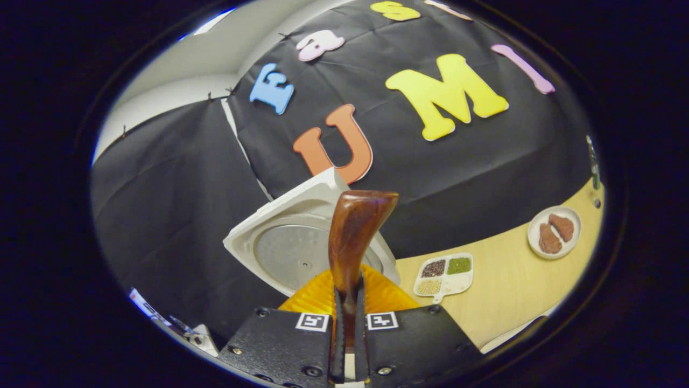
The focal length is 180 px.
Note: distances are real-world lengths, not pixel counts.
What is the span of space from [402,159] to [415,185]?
10.5 centimetres

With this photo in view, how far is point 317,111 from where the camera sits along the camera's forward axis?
587 mm

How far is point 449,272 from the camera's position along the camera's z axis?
36.7 cm

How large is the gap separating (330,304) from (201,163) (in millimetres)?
909

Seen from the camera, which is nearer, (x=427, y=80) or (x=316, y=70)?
(x=427, y=80)

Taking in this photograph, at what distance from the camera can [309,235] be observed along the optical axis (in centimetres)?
19.8

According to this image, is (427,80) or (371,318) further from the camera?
(427,80)

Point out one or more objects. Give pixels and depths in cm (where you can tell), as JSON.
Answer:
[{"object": "wooden spoon", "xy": [356, 231], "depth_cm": 8.5}, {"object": "cooker lid", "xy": [293, 245], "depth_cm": 20.8}, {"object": "table", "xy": [511, 293]}]

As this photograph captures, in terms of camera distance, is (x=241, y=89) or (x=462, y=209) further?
(x=241, y=89)

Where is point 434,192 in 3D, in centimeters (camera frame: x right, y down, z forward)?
(28.9, -2.1, 51.1)

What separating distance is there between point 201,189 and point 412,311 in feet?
3.09

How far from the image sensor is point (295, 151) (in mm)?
682

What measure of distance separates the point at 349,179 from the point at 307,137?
0.26 meters

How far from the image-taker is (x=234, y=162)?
70.2 cm

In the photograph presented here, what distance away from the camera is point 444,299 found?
0.29 m

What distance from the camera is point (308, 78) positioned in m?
0.55

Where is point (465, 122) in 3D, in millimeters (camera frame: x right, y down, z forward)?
(377, -269, 395)

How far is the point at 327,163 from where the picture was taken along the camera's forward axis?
2.106 feet
